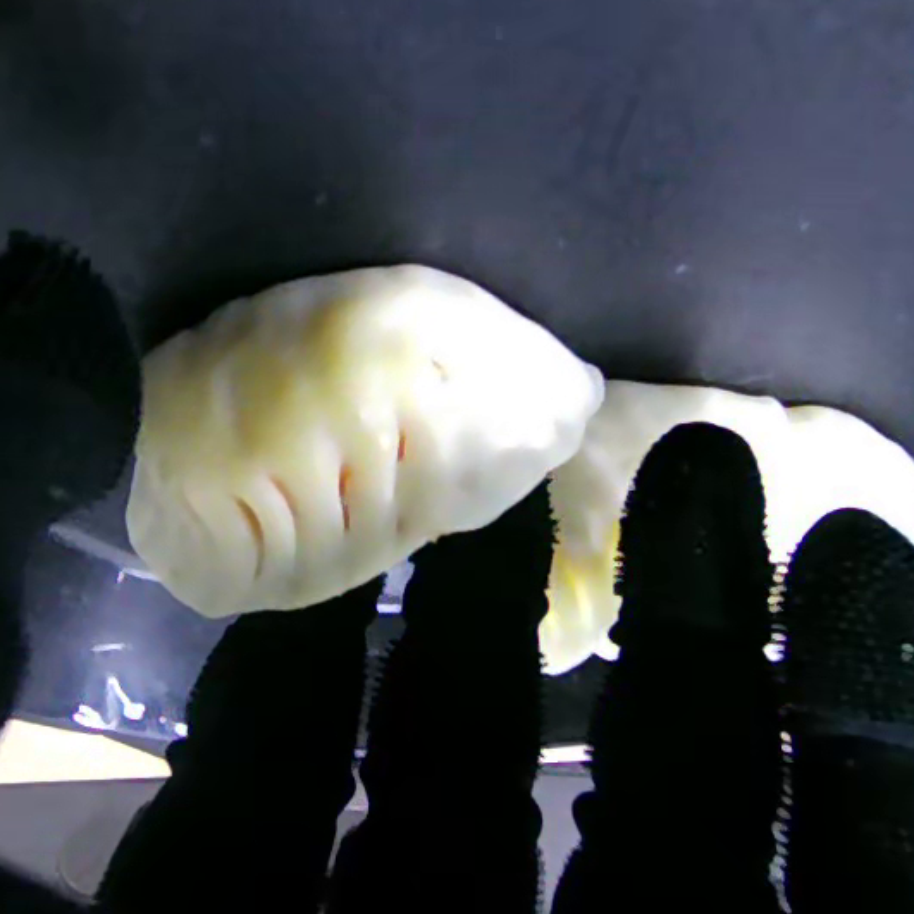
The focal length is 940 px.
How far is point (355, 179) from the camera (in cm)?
10.4
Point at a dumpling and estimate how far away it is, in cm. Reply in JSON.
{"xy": [367, 405], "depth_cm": 10.9}
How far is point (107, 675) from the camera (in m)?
0.183
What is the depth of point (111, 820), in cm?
43.2
